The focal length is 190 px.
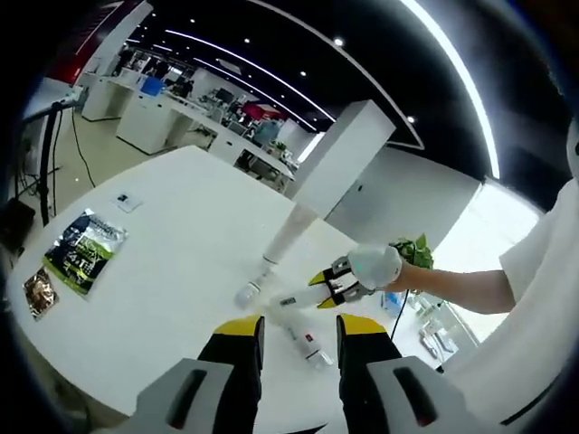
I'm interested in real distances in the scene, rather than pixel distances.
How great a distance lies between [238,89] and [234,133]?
3265mm

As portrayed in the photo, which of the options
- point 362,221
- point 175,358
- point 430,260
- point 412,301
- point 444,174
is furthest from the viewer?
point 362,221

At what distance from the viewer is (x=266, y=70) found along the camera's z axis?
345.2 centimetres

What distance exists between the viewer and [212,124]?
220.1cm

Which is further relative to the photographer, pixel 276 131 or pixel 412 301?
pixel 276 131

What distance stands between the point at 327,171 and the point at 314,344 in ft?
9.073

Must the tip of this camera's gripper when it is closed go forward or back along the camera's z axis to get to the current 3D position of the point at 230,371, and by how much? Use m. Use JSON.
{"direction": "back", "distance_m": 0.071}

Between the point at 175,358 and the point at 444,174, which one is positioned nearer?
the point at 175,358

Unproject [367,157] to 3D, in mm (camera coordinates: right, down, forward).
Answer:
(1121, -1157, 2784)

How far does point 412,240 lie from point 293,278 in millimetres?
2507

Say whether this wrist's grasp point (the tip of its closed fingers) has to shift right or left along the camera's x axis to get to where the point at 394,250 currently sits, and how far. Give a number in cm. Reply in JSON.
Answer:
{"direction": "right", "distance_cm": 14.2}

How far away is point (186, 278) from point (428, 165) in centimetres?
353.1

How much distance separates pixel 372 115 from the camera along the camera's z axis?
2.429 metres

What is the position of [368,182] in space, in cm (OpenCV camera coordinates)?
(140.8, -94.6, 355.7)

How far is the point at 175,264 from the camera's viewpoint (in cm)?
28.5

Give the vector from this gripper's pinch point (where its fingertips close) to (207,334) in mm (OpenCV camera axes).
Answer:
(-128, 102, 99)

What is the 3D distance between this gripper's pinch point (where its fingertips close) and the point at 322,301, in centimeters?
26.2

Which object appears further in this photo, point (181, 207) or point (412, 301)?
point (412, 301)

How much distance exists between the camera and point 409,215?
258.1 cm

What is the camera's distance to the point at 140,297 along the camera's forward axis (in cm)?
18.8

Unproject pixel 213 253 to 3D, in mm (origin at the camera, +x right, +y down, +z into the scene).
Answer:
(-182, 51, 379)

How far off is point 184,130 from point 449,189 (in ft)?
14.349

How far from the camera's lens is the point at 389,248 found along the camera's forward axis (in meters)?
0.257

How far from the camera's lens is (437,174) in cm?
239.1

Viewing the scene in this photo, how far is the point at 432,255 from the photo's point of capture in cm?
205.8

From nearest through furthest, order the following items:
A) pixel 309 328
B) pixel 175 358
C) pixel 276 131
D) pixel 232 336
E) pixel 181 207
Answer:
pixel 232 336 → pixel 175 358 → pixel 309 328 → pixel 181 207 → pixel 276 131

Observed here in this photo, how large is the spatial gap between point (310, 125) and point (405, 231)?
4079 mm
